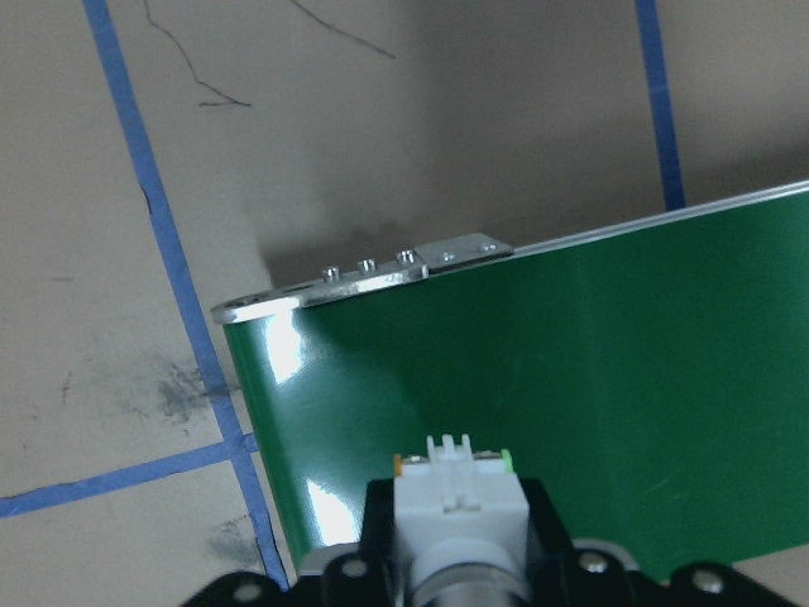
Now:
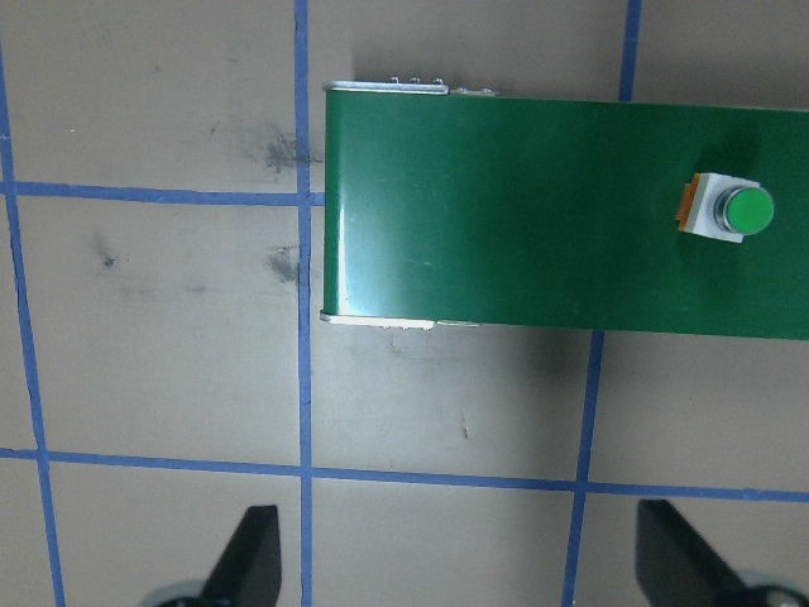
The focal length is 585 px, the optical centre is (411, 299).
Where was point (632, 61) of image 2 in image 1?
[667, 120]
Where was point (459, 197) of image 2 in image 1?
[489, 425]
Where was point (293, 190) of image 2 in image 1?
[217, 438]
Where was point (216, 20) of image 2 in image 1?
[19, 227]
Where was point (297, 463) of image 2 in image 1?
out of view
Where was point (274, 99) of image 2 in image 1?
[147, 317]
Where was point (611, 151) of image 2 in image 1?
[709, 287]
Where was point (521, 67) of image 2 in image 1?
[509, 172]
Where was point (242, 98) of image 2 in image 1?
[95, 329]
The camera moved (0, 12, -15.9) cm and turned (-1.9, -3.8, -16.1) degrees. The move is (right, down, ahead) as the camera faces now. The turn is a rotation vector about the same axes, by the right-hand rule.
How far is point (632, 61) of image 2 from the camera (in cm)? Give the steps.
Same point in image 1: (667, 120)
Lens distortion: small
Without the rotation = (667, 120) rotated by (1.9, 3.8, 16.1) degrees = (762, 180)
Shift in x = 762 - 632 = 130 px
Pixels from centre = 762 - 411 = 351 px
Depth = (focal length * move right - pixels from centre * move ahead) / shift = (585 * 0 - 351 * (-15.9)) / 130 = (0 - (-5580.9)) / 130 = 5580.9 / 130 = 42.9 cm
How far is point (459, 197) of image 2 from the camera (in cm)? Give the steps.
Same point in image 1: (489, 425)
Lens distortion: small
Without the rotation = (489, 425) rotated by (1.9, 3.8, 16.1) degrees = (492, 428)
Shift in y = 428 - 197 = 231 px
Pixels from centre = 428 - 299 = 129 px
Depth = (focal length * move down - pixels from centre * move ahead) / shift = (585 * 12 - 129 * (-15.9)) / 231 = (7020 - (-2051.1)) / 231 = 9071.1 / 231 = 39.3 cm
